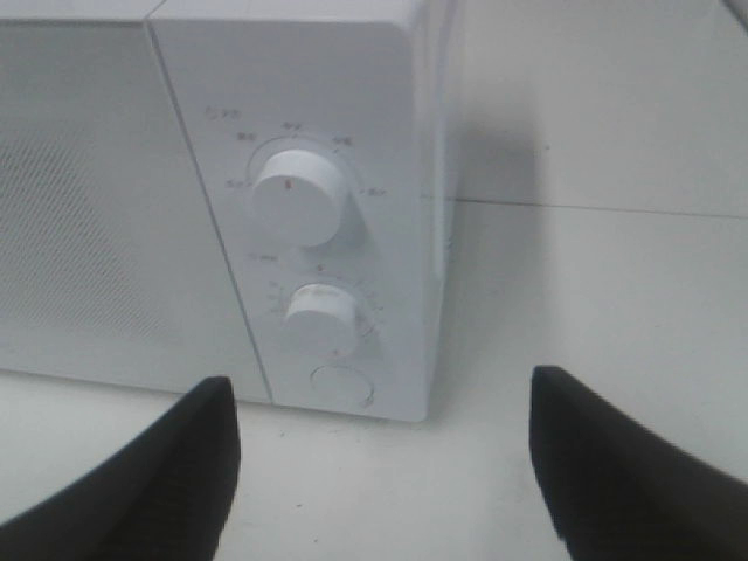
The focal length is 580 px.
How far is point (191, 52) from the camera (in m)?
0.204
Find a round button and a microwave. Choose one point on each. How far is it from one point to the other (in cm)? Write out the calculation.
Round button: pixel (299, 193), depth ≈ 22.0 cm
Microwave: pixel (229, 170), depth ≈ 23.5 cm
Gap across the image ≈ 3.2 cm
Depth gap = 23.5 − 22.0 = 1.5 cm
Straight-line distance = √(gap across the image² + depth gap²) = √(3.2² + 1.5²) = 3.5 cm
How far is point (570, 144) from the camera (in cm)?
59.2
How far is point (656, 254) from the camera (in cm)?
46.7
